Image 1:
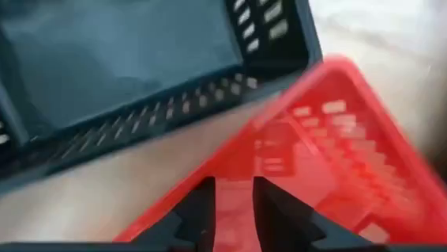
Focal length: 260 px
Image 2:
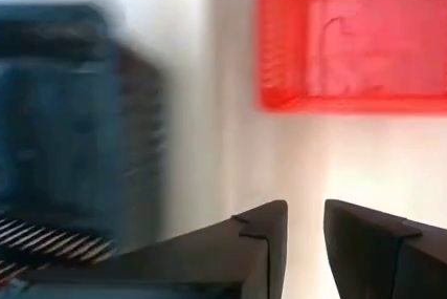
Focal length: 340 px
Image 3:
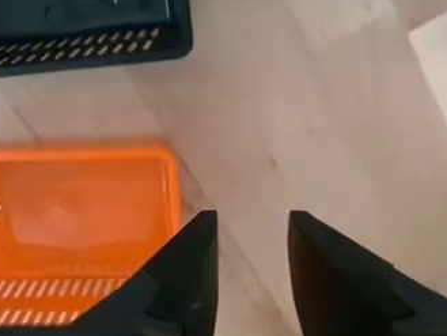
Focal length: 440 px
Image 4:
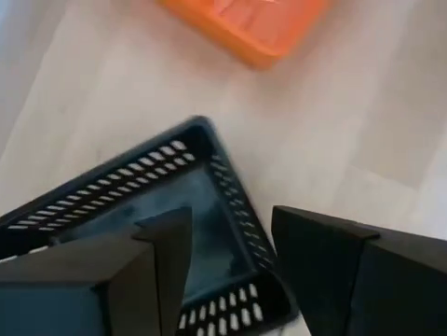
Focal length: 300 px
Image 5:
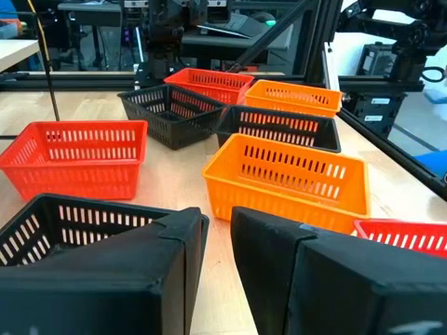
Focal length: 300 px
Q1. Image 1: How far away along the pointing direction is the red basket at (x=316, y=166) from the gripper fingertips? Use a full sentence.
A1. Only counting the approach direction, the red basket at (x=316, y=166) is forward of the fingertip plane by 36 mm.

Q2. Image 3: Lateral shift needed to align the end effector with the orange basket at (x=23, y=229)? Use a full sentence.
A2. Lining my fingers up with the orange basket at (x=23, y=229) takes a sideways move of 131 mm left.

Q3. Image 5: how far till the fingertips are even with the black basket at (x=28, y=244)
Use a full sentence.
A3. The along-axis distance from the fingertips to the black basket at (x=28, y=244) works out to 118 mm.

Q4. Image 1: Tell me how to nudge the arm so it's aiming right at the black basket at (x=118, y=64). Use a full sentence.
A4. The planar move that aligns the end effector with the black basket at (x=118, y=64) is 59 mm left and 47 mm up.

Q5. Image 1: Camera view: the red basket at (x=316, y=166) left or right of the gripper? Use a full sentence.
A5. To grasp the red basket at (x=316, y=166), the jaws have to slide right.

